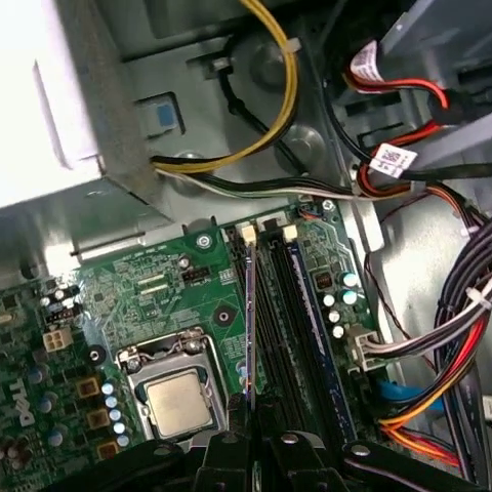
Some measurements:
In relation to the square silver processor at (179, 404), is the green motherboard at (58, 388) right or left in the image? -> left
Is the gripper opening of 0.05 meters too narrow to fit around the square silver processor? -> no
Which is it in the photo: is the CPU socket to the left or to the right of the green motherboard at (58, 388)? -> right
